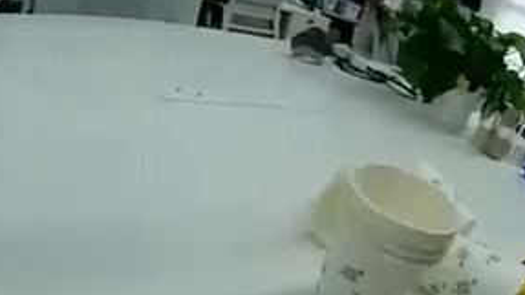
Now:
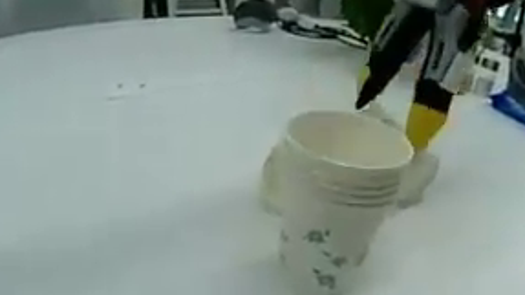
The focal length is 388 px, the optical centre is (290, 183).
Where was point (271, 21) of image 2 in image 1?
[326, 54]
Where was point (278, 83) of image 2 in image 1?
[326, 118]
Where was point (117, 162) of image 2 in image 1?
[164, 165]
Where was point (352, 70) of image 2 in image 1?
[397, 119]
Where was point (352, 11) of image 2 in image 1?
[406, 60]
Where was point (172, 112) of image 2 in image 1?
[222, 127]
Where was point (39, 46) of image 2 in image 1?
[95, 32]
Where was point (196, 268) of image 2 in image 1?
[230, 287]
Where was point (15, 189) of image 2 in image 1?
[56, 170]
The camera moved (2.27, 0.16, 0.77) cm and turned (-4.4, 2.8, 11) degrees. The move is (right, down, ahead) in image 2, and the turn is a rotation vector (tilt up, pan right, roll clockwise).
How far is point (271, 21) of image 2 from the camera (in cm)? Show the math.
Match in image 1: (326, 54)
Lens distortion: too large to triangulate
Depth ≈ 100.7 cm
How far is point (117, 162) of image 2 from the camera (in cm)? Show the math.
Match in image 1: (164, 165)
Lens distortion: too large to triangulate
Depth ≈ 35.2 cm
